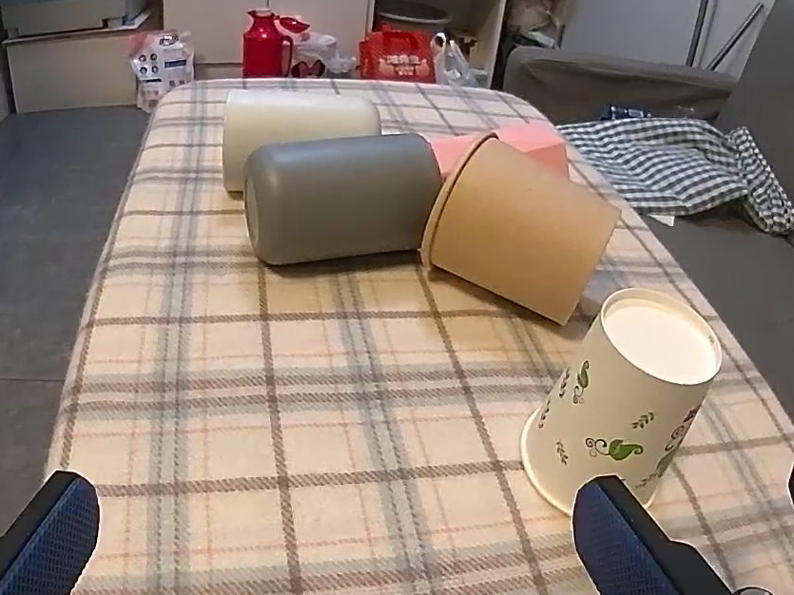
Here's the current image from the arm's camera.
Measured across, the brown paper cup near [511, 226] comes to 8.7cm.
